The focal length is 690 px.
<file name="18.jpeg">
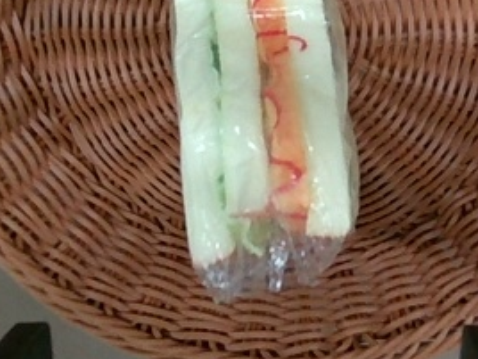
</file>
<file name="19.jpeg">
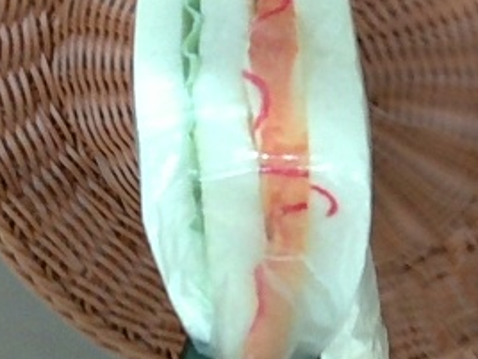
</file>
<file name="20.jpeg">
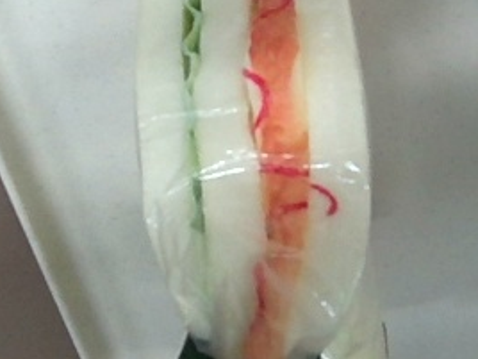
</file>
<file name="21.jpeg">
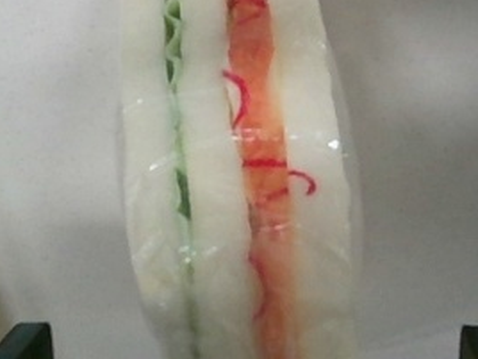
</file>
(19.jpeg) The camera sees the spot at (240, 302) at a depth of 0.13 metres.
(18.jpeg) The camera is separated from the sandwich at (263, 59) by 0.21 metres.
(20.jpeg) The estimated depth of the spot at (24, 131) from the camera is 0.24 metres.
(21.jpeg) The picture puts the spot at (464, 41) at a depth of 0.20 metres.
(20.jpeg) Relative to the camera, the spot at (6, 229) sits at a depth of 0.26 metres.
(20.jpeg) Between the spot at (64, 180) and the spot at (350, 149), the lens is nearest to the spot at (350, 149).
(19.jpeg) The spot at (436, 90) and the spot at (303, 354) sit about 0.19 metres from each other.
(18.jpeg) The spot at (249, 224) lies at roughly 0.20 metres from the camera.
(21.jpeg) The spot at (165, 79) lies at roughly 0.16 metres from the camera.
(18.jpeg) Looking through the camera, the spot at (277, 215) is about 0.20 metres away.
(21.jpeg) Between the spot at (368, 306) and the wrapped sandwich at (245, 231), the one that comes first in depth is the wrapped sandwich at (245, 231).
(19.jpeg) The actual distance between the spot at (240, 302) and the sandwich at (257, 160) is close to 0.03 metres.
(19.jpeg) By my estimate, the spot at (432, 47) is 0.28 metres from the camera.
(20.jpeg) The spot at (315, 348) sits 0.13 metres from the camera.
